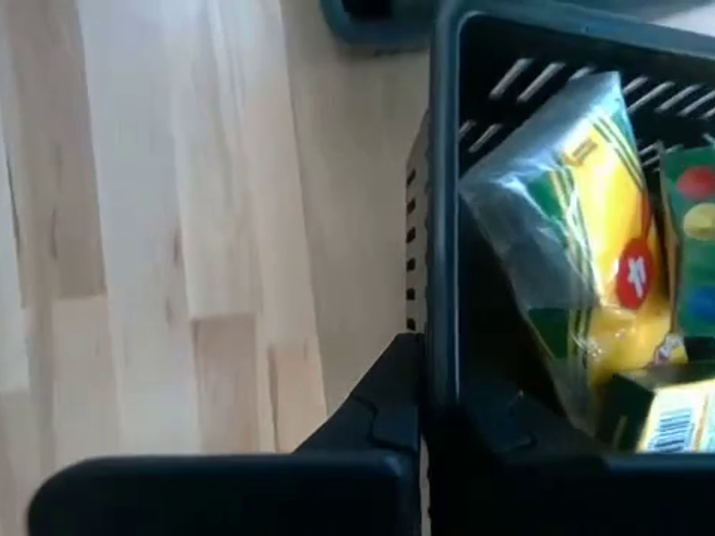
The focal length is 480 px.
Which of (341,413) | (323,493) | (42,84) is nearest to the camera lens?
(323,493)

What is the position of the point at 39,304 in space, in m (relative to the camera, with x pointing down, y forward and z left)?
(0.021, 0.283, 0.180)

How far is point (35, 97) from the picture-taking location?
0.280 meters

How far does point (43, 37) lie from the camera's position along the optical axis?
280 millimetres

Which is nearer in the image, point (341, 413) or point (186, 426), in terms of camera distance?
point (341, 413)

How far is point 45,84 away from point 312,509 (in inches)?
12.73

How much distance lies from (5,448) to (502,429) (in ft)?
1.042

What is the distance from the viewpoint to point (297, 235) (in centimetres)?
30.8

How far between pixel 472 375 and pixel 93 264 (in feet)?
0.884

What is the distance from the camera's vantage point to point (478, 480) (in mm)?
66

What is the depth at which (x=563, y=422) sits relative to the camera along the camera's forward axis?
65 millimetres

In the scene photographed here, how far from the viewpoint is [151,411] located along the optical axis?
11.59 inches

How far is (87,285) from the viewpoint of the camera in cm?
28.7

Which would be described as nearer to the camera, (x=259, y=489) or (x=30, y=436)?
(x=259, y=489)

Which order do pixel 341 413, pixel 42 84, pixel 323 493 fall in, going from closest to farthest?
pixel 323 493 → pixel 341 413 → pixel 42 84

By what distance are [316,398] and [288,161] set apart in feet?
0.497

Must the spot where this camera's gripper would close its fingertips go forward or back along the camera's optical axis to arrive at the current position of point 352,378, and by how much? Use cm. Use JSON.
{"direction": "forward", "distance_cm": 20.8}

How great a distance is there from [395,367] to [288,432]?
0.245 m

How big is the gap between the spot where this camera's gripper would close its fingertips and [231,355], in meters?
0.218

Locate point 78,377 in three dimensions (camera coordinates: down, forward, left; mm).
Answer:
(63, 287, 161)

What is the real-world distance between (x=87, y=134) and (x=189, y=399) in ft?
0.546

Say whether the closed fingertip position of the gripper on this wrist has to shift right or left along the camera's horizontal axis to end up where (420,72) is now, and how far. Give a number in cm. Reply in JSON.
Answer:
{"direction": "right", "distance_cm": 2.6}

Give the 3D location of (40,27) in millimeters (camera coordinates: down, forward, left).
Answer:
(-135, 280, 178)

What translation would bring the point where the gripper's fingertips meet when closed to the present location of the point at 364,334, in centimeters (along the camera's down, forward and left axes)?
(2.5, 20.9, 1.2)

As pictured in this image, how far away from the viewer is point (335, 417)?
68 millimetres

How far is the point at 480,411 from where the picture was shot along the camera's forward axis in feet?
0.226

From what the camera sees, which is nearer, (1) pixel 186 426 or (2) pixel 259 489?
(2) pixel 259 489
